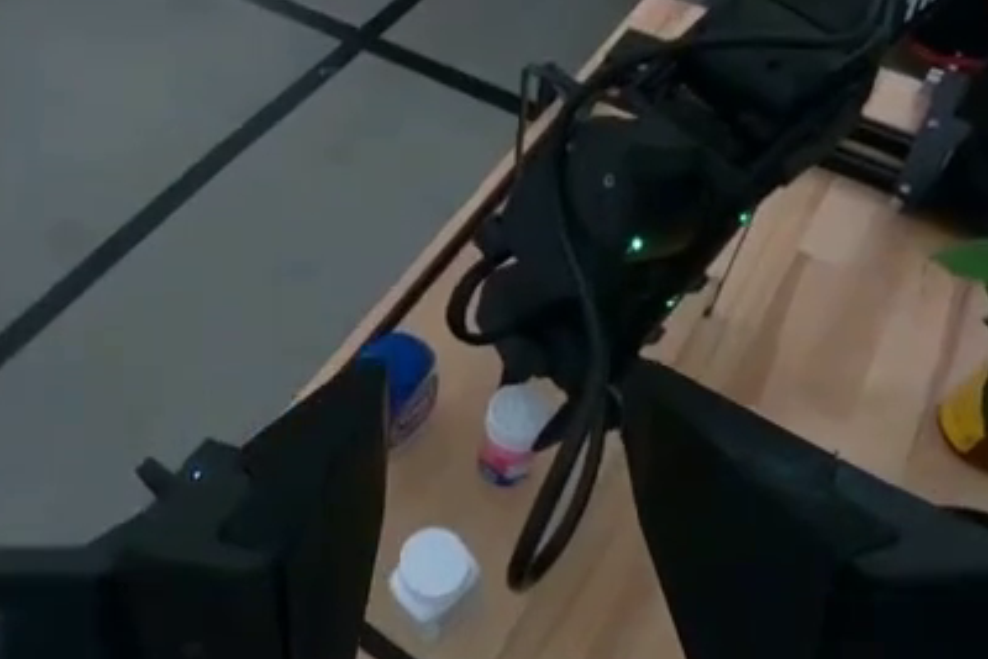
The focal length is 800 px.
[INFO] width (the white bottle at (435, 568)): 1.6 inches
